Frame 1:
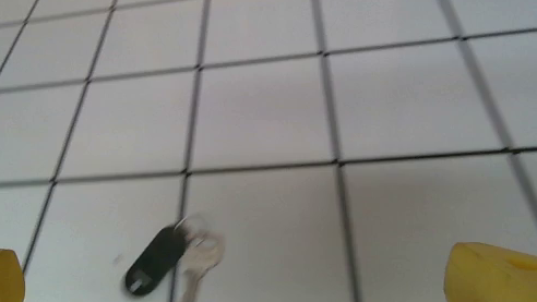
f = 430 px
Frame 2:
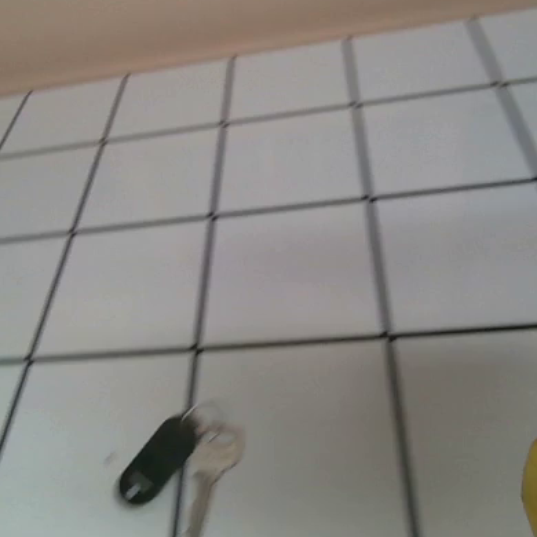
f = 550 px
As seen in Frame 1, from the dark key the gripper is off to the right.
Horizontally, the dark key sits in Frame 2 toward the left.
